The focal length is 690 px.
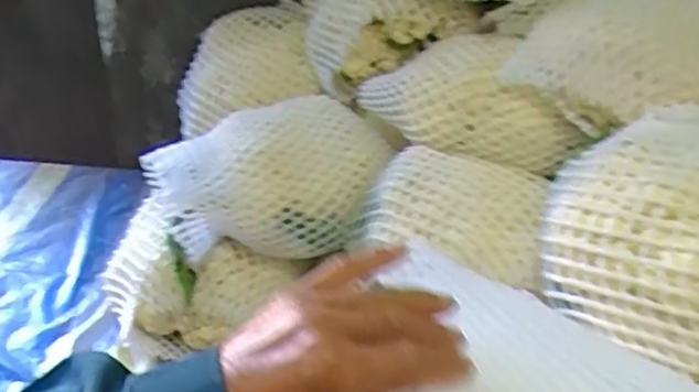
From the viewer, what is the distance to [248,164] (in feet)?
2.216

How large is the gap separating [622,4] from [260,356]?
0.439 meters

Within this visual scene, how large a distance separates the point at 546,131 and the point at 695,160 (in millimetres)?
182

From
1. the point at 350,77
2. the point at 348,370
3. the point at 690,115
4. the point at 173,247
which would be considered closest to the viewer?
the point at 348,370

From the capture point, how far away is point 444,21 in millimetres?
750

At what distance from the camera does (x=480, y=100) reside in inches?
25.46

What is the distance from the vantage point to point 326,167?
682 millimetres

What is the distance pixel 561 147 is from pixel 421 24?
0.227 meters

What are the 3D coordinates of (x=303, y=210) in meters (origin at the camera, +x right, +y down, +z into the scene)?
(-0.044, 0.014, 0.661)

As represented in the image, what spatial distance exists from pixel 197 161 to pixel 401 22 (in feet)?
0.860

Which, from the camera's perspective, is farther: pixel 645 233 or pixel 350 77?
pixel 350 77

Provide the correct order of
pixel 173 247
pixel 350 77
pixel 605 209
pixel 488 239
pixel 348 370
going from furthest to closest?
pixel 350 77, pixel 173 247, pixel 488 239, pixel 605 209, pixel 348 370

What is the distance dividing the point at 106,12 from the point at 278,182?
1.740 ft

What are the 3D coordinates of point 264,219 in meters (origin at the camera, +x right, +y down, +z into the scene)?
(-0.081, 0.023, 0.661)

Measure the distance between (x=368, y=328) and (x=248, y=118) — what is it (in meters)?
0.436

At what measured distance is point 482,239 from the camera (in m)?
0.580

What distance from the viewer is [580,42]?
59.0 cm

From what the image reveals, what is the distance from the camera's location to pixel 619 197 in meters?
0.454

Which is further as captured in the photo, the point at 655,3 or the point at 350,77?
the point at 350,77

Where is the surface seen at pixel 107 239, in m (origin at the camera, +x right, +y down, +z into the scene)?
(-0.319, 0.057, 0.916)

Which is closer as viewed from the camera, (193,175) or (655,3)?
(655,3)

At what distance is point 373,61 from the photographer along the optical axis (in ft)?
2.625

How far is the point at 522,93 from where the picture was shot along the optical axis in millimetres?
633
